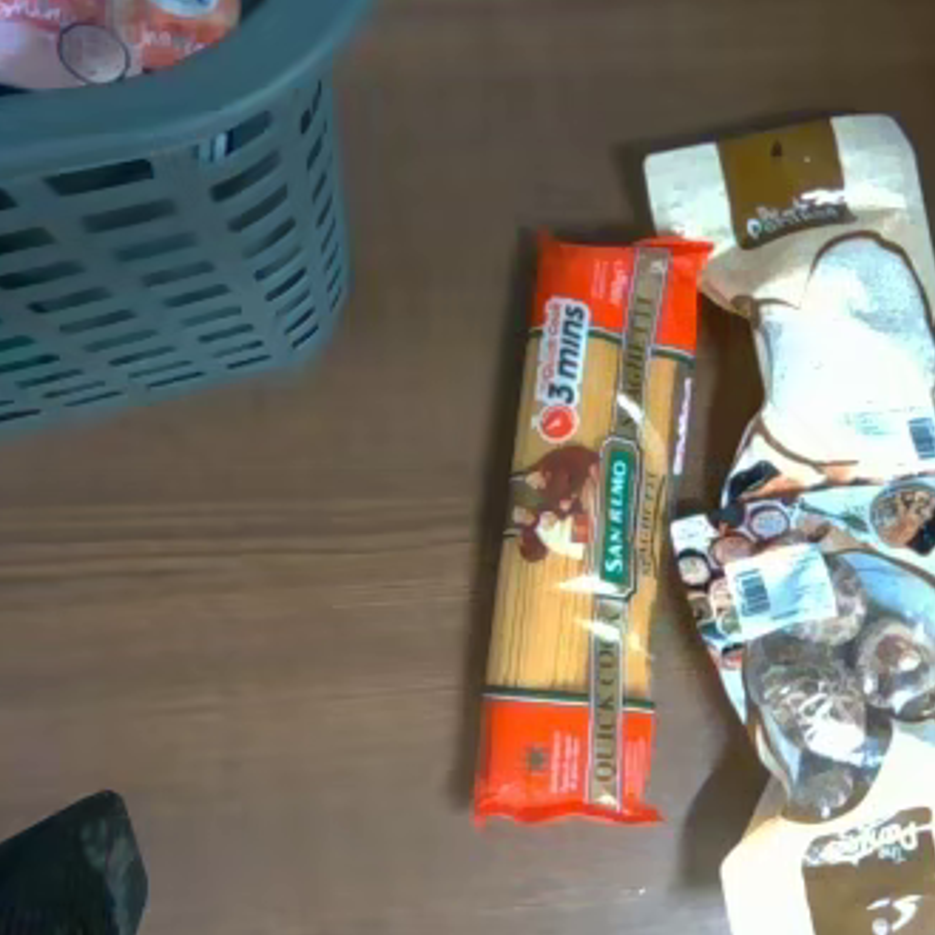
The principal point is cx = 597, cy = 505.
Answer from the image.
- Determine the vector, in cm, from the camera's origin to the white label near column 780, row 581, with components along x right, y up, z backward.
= (9.2, -3.7, -46.5)
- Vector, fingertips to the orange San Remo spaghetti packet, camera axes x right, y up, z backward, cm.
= (0.6, 10.6, -36.9)
